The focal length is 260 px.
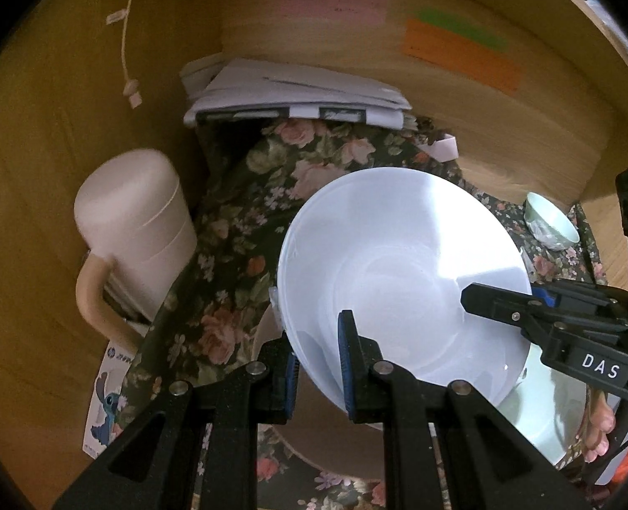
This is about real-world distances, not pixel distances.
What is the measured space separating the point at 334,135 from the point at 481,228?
165 millimetres

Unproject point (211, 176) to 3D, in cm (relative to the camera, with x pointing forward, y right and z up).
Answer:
(30.3, -13.4, 10.2)

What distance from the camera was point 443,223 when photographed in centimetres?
15.0

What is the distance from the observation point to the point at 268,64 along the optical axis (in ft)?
0.885

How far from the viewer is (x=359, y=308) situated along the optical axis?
13.5cm

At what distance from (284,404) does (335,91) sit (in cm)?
25.4

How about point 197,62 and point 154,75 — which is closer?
point 154,75

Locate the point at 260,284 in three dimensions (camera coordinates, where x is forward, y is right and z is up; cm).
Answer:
(23.4, -5.0, -2.7)

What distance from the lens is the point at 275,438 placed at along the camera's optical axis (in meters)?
0.143

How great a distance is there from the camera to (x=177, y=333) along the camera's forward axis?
0.162 meters

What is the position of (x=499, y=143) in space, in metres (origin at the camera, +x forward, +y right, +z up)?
(0.323, 0.321, 0.194)

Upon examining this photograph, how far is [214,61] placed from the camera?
25.2cm

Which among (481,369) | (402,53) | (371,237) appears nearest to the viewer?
(481,369)

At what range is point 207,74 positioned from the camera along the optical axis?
0.237 meters

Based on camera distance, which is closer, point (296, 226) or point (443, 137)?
point (296, 226)

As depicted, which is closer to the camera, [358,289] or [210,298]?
[358,289]

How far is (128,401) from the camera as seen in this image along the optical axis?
11.0 centimetres

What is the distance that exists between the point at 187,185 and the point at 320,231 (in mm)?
198

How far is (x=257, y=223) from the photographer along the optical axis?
0.282m

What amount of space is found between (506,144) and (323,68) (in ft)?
1.094

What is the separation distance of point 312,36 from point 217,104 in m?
0.196

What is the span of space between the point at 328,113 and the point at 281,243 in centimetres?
13.9

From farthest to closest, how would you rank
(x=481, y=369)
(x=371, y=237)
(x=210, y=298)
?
(x=210, y=298), (x=371, y=237), (x=481, y=369)
